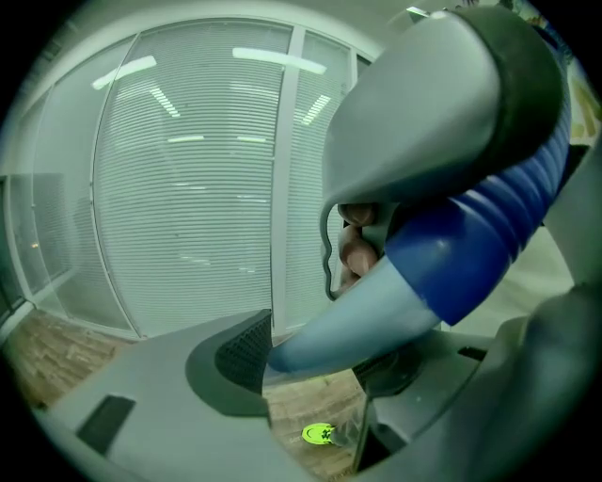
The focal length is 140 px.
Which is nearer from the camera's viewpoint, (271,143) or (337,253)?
(271,143)

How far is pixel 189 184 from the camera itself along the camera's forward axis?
60.6 cm

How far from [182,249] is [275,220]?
0.581 m

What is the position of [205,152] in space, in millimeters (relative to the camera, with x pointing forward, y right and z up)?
(591, -528, 466)

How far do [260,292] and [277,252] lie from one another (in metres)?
0.316

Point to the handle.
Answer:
(348, 316)

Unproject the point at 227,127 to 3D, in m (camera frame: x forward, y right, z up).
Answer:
(0.587, -0.420, 0.611)

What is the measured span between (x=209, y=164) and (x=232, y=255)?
0.534 metres

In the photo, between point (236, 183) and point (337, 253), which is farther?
point (337, 253)

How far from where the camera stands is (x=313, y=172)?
831 millimetres

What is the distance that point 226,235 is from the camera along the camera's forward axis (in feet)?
2.478

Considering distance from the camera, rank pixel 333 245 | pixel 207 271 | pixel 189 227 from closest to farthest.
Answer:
pixel 189 227 → pixel 207 271 → pixel 333 245

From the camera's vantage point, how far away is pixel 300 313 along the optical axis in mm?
1118

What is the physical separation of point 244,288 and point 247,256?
0.237 metres

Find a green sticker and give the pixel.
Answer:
(318,432)

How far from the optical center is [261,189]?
0.754 m

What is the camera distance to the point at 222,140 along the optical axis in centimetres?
60.2

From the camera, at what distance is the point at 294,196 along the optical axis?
0.834 m

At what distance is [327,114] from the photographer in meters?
0.740
